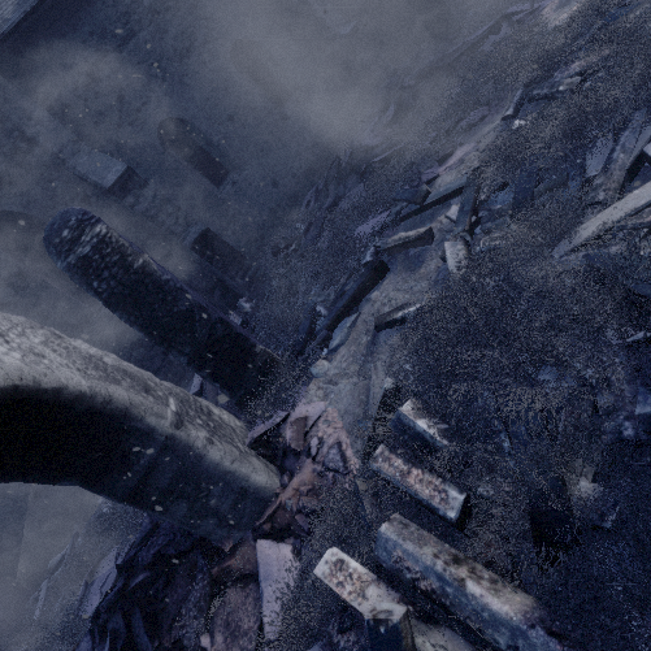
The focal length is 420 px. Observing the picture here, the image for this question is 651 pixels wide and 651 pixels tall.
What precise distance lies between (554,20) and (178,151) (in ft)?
26.7

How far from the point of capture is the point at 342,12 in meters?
11.4

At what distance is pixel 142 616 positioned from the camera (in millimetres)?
4182

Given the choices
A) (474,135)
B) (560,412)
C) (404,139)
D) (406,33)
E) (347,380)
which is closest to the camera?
(560,412)

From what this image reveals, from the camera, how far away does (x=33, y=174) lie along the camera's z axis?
838 centimetres

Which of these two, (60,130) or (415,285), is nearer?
(415,285)

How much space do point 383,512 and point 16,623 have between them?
955 cm

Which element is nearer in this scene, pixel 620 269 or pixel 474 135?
pixel 620 269

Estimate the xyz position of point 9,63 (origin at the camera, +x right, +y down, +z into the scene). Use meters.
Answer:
(-6.66, -5.54, 8.24)

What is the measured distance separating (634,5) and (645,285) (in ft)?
14.6

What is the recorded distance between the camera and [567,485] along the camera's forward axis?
2501 millimetres

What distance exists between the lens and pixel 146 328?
5.75 m

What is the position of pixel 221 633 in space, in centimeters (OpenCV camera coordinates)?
(-93, 273, 381)

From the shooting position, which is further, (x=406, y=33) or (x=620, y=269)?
(x=406, y=33)

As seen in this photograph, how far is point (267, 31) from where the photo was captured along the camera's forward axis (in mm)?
10513

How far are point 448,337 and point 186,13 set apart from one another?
10.7 m

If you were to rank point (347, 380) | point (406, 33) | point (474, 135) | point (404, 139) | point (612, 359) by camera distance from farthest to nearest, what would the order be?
point (406, 33) → point (404, 139) → point (474, 135) → point (347, 380) → point (612, 359)

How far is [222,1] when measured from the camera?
32.6 ft

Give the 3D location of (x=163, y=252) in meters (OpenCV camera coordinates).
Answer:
(-3.88, -1.75, 9.67)

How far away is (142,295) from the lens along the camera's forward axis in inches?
224

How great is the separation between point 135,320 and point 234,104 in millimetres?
7300

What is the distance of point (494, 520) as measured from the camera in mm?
2593

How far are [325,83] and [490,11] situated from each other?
4450 mm
